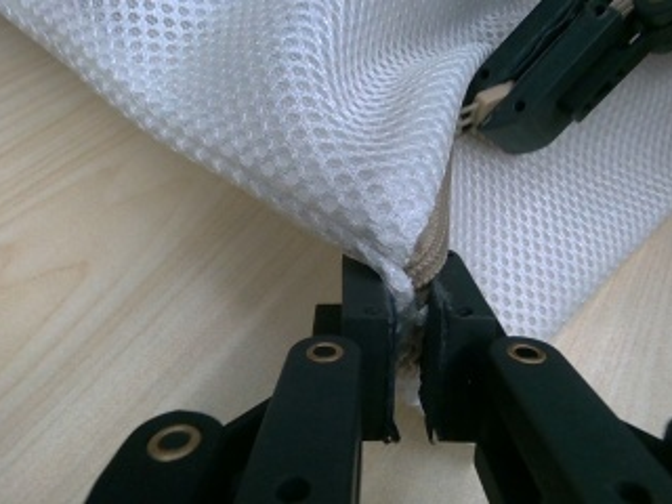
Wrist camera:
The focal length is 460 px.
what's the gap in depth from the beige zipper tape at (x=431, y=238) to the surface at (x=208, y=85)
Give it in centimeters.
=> 2.9 cm
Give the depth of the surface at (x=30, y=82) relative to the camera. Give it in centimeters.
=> 17.3 cm
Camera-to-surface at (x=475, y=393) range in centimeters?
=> 7.7 cm
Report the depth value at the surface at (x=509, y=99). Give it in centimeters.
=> 11.5 cm
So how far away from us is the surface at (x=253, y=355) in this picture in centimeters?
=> 13.0 cm
